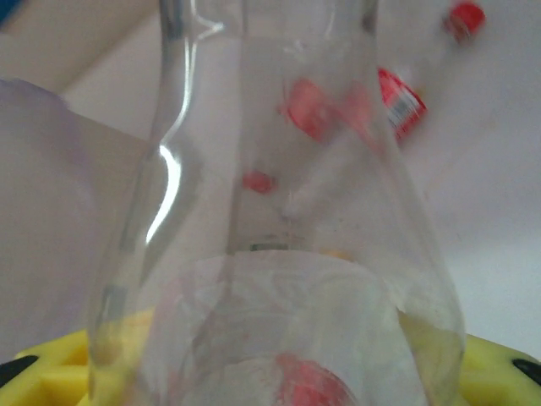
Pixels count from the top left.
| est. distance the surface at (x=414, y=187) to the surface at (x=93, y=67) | 60.8 cm |
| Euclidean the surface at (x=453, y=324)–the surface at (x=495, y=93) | 20.4 cm |
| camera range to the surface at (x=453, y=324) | 28.0 cm |
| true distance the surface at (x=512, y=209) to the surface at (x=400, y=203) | 9.0 cm |
